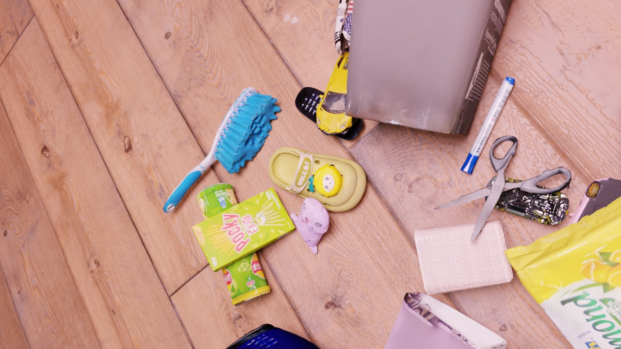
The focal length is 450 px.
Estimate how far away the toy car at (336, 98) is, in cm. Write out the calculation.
Opposite edges: (338, 58), (348, 129)
True size: about 11.5 cm
Size in pixels = sqrt((348 - 338)^2 + (129 - 58)^2) = 72 px
Distance from the camera = focal length * true size / size in pixels = 450 * 11.5 / 72 = 71.9 cm
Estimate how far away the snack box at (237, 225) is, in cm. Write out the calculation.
Opposite edges: (202, 250), (285, 209)
True size: about 16.0 cm
Size in pixels = sqrt((285 - 202)^2 + (250 - 209)^2) = 93 px
Distance from the camera = focal length * true size / size in pixels = 450 * 16.0 / 93 = 77.4 cm
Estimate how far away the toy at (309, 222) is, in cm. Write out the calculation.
Opposite edges: (290, 214), (317, 253)
True size: about 7.9 cm
Size in pixels = sqrt((317 - 290)^2 + (253 - 214)^2) = 47 px
Distance from the camera = focal length * true size / size in pixels = 450 * 7.9 / 47 = 75.6 cm
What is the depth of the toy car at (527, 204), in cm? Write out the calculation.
Opposite edges: (496, 204), (568, 209)
True size: about 9.8 cm
Size in pixels = sqrt((568 - 496)^2 + (209 - 204)^2) = 72 px
Distance from the camera = focal length * true size / size in pixels = 450 * 9.8 / 72 = 61.2 cm
